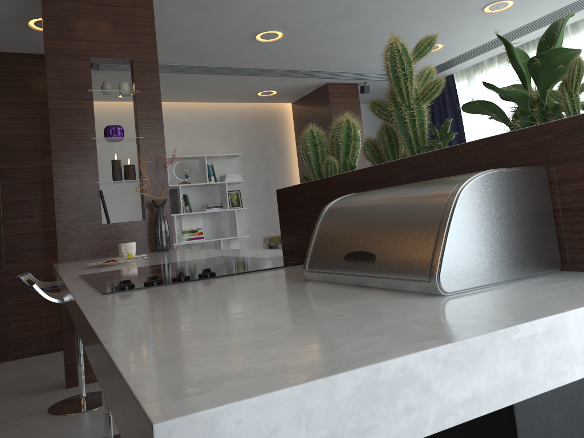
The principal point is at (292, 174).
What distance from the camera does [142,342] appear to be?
1.69ft

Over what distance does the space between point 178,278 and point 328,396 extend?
0.82 meters

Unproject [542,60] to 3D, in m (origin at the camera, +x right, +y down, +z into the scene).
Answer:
(0.37, -0.17, 0.74)

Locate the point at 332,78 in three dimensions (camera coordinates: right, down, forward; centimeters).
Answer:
(49, -117, 618)

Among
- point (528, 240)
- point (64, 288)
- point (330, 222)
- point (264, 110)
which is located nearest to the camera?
point (528, 240)

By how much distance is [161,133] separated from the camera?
3.53m

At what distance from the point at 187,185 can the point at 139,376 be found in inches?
237

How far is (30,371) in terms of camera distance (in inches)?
142

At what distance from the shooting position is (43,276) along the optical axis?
13.8ft

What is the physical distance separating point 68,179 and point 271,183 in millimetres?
4055

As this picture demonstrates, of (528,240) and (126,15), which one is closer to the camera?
(528,240)

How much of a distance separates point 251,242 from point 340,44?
3.07 m

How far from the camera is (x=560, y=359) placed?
0.44 metres

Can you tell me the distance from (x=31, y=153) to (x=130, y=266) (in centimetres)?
285

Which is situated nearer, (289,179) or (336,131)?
(336,131)

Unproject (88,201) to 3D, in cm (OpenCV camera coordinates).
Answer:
(-132, 17, 326)

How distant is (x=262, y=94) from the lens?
21.6 ft

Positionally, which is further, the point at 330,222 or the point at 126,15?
the point at 126,15

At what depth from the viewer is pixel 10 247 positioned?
4120 millimetres

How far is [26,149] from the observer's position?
426 centimetres

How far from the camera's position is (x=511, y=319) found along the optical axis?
0.45 m

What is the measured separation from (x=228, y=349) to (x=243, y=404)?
136 mm

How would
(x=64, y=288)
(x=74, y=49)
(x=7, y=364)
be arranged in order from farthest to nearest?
(x=7, y=364) → (x=74, y=49) → (x=64, y=288)
